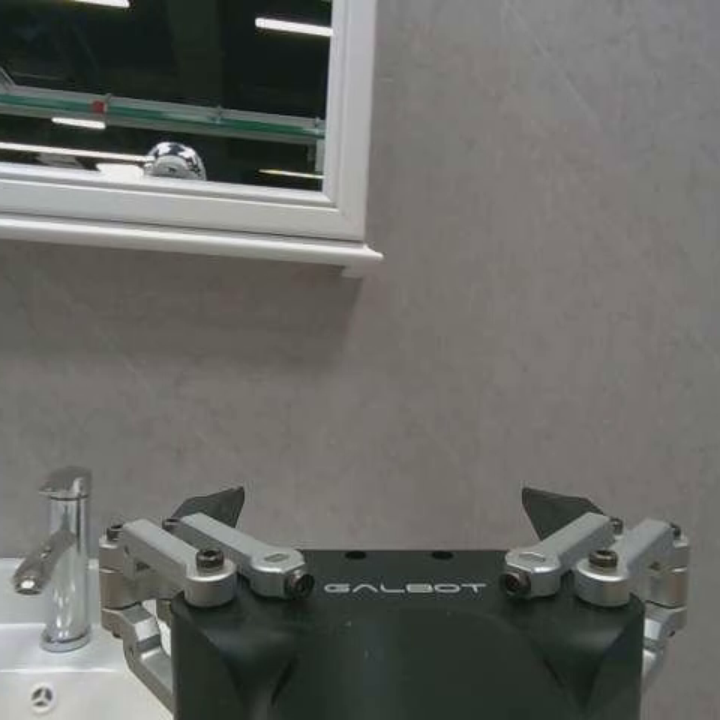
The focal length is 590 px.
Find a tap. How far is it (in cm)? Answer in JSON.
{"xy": [68, 486], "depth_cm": 61.5}
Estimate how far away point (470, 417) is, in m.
0.78
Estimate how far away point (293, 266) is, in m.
0.74
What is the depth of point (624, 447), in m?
0.81
